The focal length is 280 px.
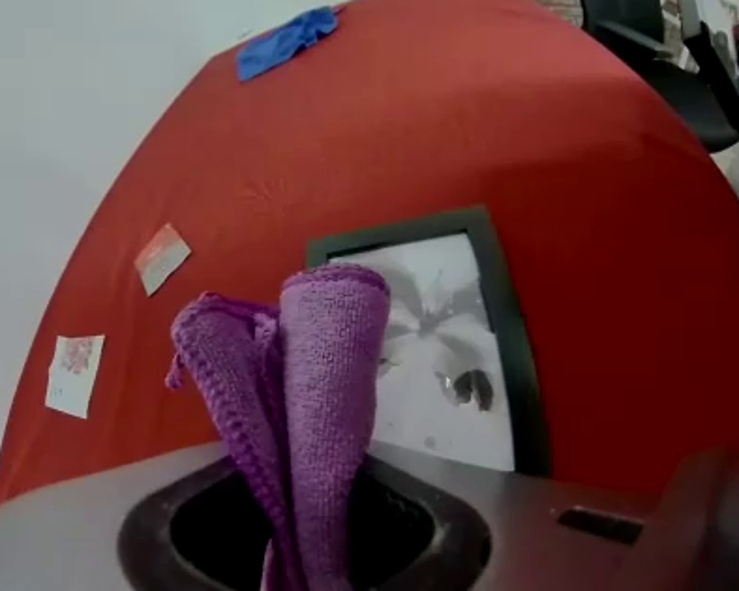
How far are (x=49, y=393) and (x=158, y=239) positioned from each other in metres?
0.214

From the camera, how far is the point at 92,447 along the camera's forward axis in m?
0.141

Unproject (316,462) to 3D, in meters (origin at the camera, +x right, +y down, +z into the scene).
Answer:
(-0.013, 0.048, 0.074)

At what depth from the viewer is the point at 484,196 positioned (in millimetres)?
184

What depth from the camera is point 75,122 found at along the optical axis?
281mm

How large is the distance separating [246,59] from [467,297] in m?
0.658

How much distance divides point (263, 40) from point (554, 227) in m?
0.714

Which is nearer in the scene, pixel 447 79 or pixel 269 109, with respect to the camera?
pixel 447 79

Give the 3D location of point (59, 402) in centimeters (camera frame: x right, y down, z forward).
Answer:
(-29.8, 11.1, 16.3)

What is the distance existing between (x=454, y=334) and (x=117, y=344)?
265mm

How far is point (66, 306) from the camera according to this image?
8.83 inches

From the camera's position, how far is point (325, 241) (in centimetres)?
17.2

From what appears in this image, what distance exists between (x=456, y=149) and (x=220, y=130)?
317mm

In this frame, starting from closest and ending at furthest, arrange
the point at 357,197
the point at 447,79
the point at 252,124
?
the point at 357,197
the point at 447,79
the point at 252,124

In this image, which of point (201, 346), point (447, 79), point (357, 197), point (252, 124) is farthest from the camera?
point (252, 124)

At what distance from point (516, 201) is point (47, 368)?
1.557 feet

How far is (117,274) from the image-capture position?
22.6 centimetres

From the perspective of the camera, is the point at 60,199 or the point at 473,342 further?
the point at 60,199

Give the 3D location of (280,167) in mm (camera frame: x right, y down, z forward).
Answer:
(-80, -122, 245)

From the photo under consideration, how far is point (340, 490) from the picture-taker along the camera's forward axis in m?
0.072

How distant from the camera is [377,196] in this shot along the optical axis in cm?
20.1

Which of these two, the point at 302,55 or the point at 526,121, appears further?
the point at 302,55

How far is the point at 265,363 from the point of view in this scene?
0.081 m
